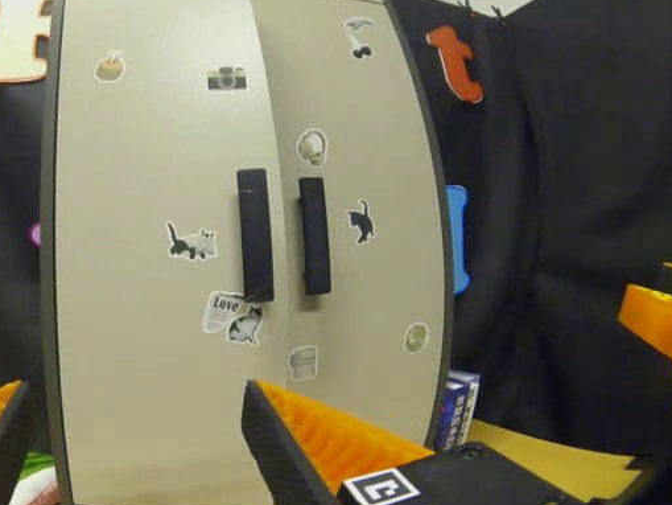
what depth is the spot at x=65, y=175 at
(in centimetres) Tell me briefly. 36.5 cm or so.
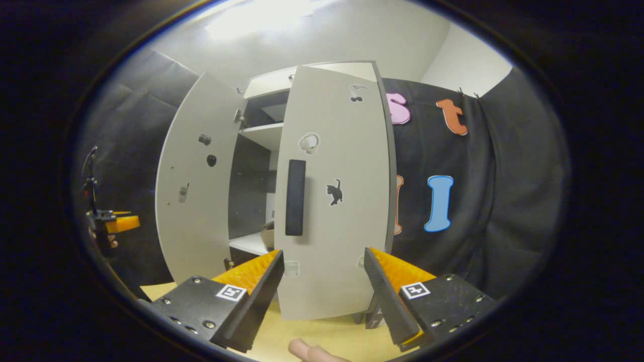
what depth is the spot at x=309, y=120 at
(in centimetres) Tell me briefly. 32.1 cm or so.
